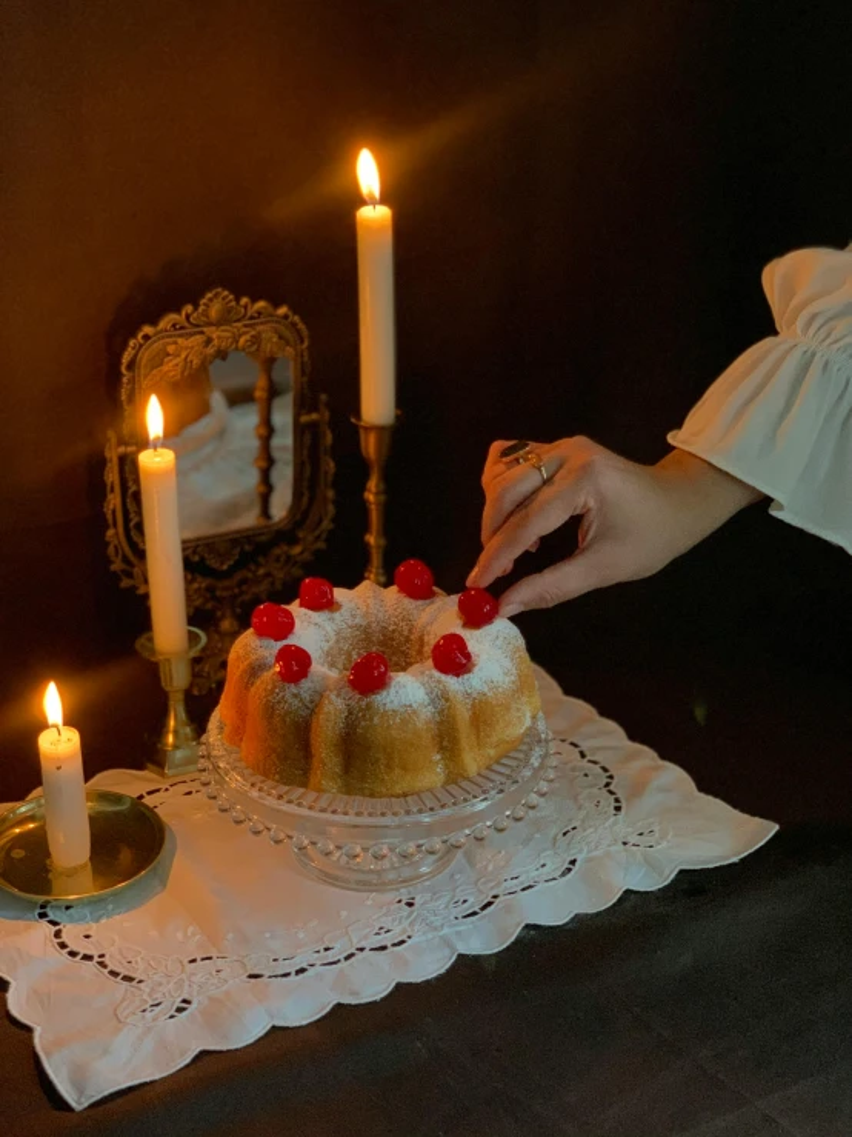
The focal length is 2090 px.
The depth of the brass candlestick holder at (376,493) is 1.62 m.
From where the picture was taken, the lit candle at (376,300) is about 1.54 m away.
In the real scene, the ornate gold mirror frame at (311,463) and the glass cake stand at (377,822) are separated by 0.40 m, point to point.
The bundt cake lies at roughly 1.34 m from the camera.
